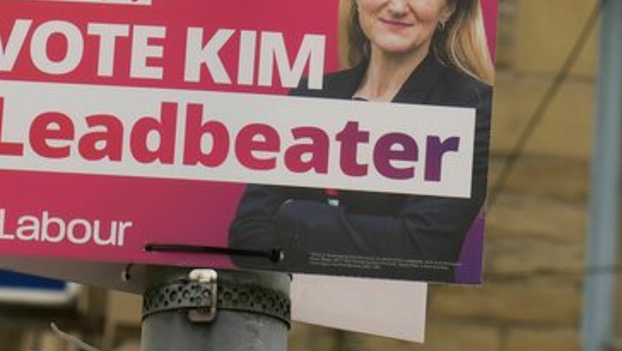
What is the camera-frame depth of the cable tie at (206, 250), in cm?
977.3
